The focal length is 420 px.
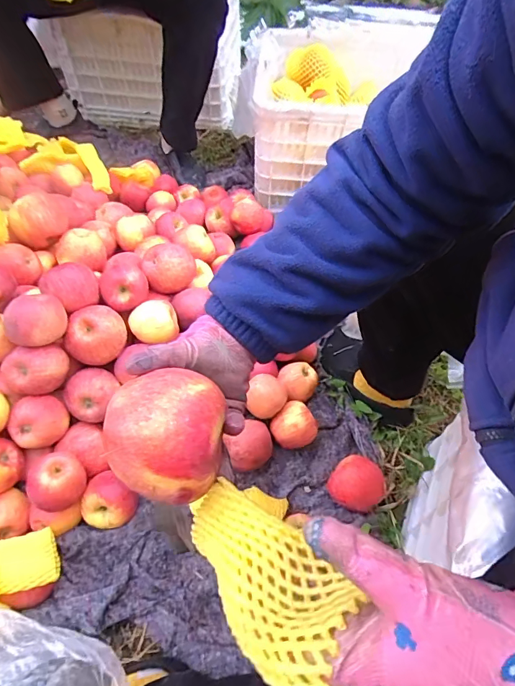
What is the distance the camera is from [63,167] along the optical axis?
941 millimetres

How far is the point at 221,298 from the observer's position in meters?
0.360

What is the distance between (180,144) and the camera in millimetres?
1232

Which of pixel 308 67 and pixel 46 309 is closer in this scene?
pixel 46 309

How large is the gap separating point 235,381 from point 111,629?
0.410m

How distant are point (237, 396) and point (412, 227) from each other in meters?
0.194

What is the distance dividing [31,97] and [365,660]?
137.8 cm

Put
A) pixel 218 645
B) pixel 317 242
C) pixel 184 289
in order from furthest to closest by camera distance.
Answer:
pixel 184 289 > pixel 218 645 > pixel 317 242

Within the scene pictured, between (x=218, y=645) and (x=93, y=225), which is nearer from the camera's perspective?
(x=218, y=645)

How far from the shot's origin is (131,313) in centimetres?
66.9

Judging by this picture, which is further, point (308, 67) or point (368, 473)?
point (308, 67)

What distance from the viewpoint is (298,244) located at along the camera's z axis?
1.128ft

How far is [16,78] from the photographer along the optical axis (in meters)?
1.058

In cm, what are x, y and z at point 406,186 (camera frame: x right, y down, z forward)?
(10.3, -10.8, 29.4)

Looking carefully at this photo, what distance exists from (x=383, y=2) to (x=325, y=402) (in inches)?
66.83

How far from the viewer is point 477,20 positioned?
218 mm

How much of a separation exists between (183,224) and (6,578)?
66.4 cm

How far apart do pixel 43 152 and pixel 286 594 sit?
3.701ft

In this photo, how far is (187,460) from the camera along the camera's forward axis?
10.63 inches

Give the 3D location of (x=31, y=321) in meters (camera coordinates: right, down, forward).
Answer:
(-0.305, -0.029, 0.572)

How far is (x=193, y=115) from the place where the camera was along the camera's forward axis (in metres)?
1.170

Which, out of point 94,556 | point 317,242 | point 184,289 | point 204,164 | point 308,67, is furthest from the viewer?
point 204,164

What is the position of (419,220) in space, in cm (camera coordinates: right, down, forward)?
(11.8, -8.9, 30.8)
